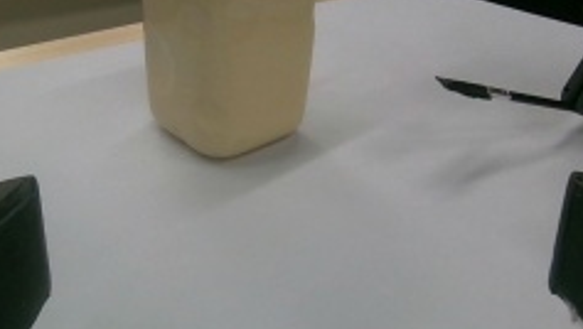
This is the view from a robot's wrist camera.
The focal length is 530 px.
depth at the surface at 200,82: 284 millimeters
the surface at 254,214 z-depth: 275 millimeters
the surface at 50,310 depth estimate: 209 millimeters
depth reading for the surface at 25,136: 318 millimeters
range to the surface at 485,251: 268 millimeters
